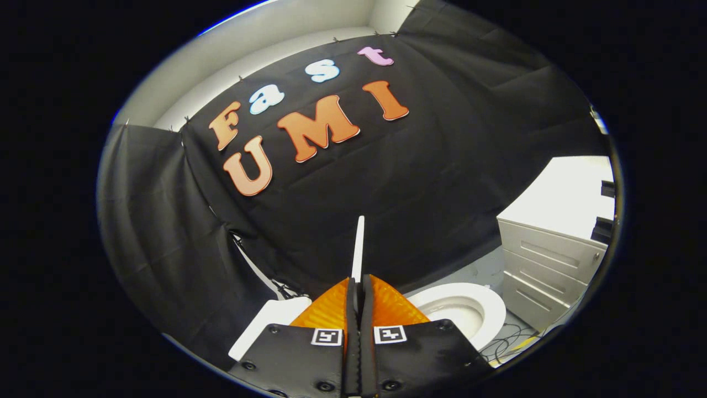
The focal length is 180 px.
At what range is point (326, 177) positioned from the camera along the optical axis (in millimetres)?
984

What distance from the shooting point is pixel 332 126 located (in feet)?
2.949

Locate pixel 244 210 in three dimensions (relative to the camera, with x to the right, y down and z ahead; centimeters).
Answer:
(-81.8, 3.2, 110.3)

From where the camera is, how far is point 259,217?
1.090 meters

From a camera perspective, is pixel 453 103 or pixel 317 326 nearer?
pixel 317 326

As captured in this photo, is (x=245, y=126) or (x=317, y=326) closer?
(x=317, y=326)

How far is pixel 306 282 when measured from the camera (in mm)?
1280

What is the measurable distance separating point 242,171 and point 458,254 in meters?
1.606

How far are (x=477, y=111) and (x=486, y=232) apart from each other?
0.974 metres

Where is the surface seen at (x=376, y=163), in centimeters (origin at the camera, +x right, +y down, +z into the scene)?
(9.2, -26.5, 96.0)

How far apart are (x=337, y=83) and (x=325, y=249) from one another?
1183mm

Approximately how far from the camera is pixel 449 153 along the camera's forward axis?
3.057 ft

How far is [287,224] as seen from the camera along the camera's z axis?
107.6 cm

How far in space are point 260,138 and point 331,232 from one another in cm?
80.3

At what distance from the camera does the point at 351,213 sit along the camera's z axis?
1.038m

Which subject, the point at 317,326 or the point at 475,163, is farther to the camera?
the point at 475,163

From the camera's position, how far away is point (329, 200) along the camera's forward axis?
3.344 feet
